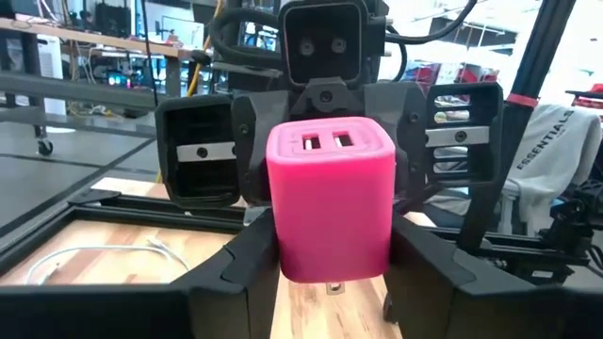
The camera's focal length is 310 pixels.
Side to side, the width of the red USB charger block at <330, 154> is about 3.4 cm.
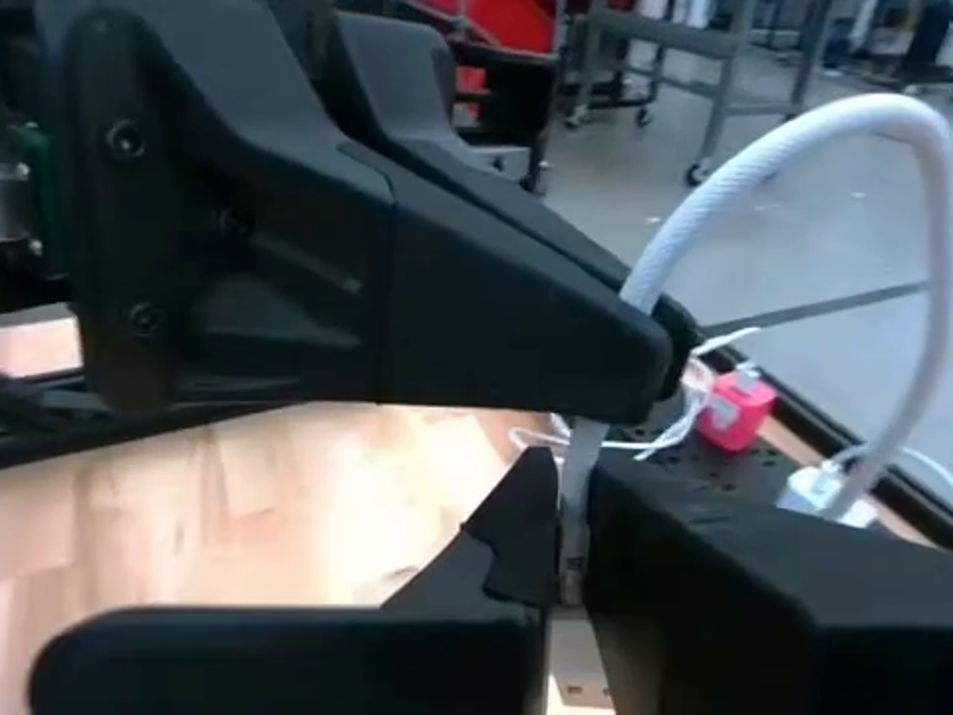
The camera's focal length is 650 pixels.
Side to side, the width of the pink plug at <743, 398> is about 3.6 cm.
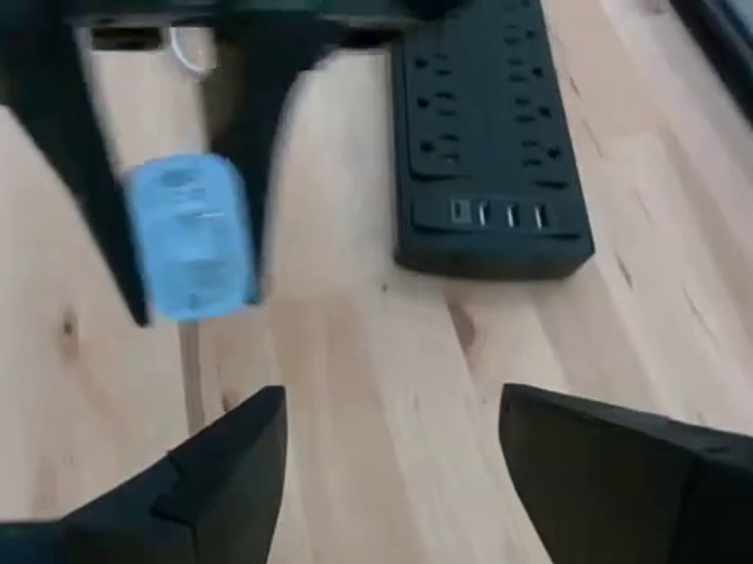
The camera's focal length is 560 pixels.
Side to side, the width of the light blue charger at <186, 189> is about 2.9 cm.
